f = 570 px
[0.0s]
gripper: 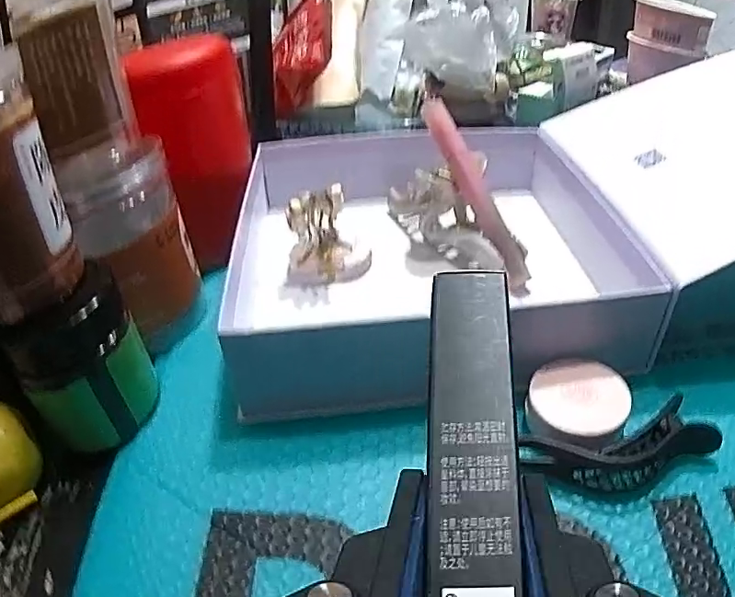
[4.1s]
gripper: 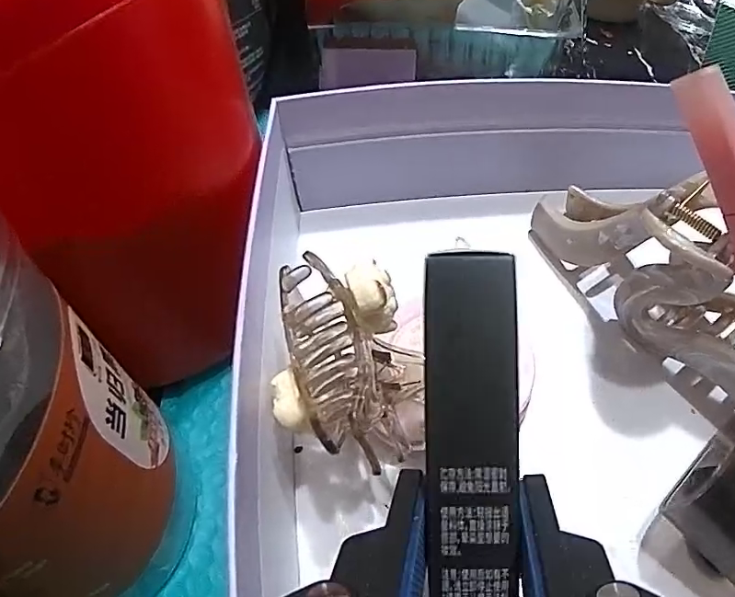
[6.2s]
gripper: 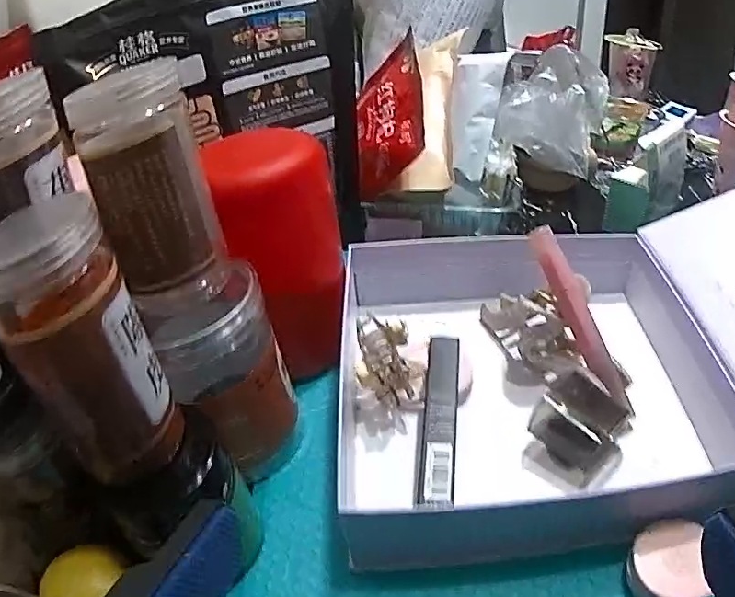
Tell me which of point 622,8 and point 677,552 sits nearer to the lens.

Point 677,552.

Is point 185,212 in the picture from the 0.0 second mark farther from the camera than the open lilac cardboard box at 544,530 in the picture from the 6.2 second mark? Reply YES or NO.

YES.

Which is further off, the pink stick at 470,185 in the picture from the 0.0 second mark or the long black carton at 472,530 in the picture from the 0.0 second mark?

The pink stick.

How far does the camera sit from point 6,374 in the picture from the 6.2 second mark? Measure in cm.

Roughly 21.8 cm.

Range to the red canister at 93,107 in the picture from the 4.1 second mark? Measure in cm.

Roughly 11.7 cm.

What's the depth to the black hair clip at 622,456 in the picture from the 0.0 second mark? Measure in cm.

Roughly 22.0 cm.

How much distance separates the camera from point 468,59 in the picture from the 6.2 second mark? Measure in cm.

Roughly 50.1 cm.

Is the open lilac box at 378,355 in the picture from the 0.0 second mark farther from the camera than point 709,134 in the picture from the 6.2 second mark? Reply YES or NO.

NO.

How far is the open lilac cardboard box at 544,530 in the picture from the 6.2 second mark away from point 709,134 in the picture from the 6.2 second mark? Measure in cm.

Roughly 67.4 cm.

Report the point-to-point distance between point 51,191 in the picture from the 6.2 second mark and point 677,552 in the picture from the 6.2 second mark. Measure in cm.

Roughly 34.0 cm.

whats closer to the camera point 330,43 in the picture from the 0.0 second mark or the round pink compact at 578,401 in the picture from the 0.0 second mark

The round pink compact at 578,401 in the picture from the 0.0 second mark.

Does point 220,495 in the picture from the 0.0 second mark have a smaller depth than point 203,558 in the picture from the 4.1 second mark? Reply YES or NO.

NO.

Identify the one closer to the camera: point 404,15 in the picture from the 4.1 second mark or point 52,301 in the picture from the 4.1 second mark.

Point 52,301 in the picture from the 4.1 second mark.

